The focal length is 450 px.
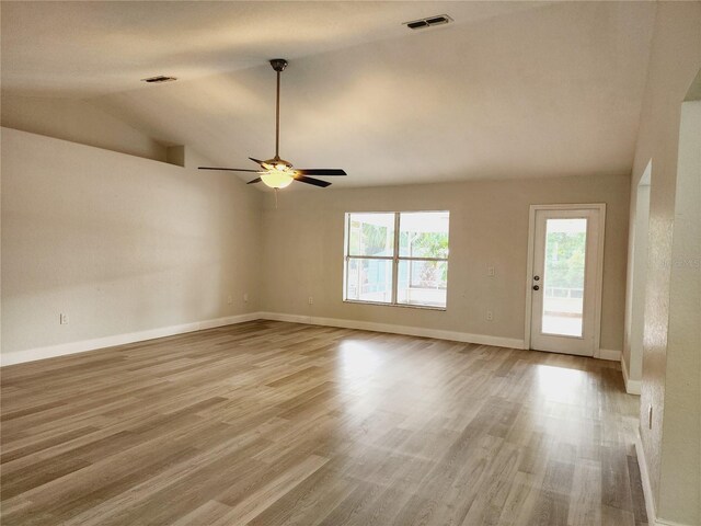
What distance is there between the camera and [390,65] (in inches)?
172

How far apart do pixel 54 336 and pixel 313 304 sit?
4.00 metres

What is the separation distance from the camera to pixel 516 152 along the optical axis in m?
5.73

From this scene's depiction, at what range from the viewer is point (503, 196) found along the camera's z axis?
6531mm

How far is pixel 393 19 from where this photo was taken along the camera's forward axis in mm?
3457

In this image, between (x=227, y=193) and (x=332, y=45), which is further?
(x=227, y=193)

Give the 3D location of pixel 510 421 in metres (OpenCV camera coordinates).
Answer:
(1.31, 1.29, 3.69)

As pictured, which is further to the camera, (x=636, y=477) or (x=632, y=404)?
(x=632, y=404)

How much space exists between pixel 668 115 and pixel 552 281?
13.6 feet

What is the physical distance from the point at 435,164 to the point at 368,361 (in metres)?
2.90

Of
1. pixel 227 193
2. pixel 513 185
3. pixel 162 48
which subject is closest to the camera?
pixel 162 48

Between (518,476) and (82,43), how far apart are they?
4400 mm

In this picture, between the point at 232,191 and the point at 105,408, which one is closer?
the point at 105,408

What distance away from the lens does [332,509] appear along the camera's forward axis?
7.80 ft

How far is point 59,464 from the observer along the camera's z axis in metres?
2.81

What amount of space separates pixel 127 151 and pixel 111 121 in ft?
1.49

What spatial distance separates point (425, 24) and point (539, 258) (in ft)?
12.6

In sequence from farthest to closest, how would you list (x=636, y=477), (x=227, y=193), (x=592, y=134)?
(x=227, y=193) > (x=592, y=134) > (x=636, y=477)

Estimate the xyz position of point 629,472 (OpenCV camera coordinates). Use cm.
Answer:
(176, 133, 287)

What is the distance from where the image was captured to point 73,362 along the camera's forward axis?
521 cm

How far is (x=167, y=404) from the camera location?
390cm

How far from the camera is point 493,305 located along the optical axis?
260 inches

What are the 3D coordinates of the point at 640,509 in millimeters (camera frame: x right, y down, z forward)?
(1574, 1336, 2463)
